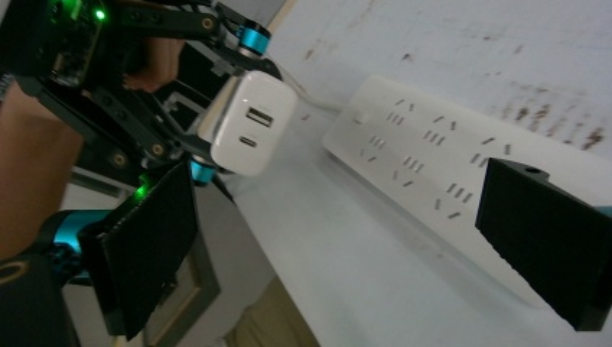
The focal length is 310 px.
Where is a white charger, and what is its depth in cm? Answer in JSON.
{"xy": [260, 106], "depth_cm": 14.6}
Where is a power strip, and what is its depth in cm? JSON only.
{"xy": [414, 142], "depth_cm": 24.3}
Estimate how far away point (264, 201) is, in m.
0.381
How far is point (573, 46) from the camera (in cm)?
22.2
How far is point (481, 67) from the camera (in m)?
0.263
